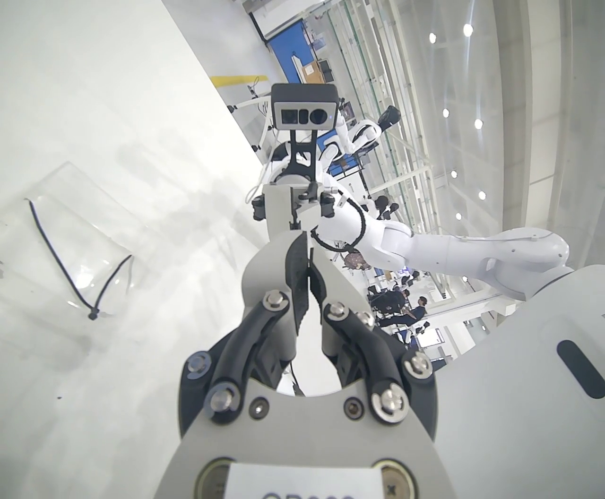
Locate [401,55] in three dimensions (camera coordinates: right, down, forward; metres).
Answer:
(1.862, -3.887, 4.286)

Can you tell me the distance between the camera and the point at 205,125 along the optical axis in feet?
1.436

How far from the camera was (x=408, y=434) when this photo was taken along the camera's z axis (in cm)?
5.4

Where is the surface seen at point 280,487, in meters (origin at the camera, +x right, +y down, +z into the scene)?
(-0.006, 0.050, 0.044)

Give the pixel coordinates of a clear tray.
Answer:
(57, 189)

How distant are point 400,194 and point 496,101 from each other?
105.16 inches

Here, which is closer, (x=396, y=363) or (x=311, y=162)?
(x=396, y=363)

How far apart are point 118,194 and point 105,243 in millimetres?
61

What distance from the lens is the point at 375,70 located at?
4.745m

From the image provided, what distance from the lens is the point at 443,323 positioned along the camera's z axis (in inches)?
191.67

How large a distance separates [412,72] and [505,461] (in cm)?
599.5

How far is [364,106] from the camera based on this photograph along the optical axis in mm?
5196

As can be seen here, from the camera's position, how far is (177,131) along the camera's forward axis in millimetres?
353

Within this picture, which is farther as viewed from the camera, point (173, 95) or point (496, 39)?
point (496, 39)

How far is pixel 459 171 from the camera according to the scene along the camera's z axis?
501.6 cm

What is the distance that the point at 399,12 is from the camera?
3.850 meters

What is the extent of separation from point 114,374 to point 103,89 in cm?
31.5

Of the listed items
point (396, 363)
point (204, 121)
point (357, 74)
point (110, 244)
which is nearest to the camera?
point (396, 363)
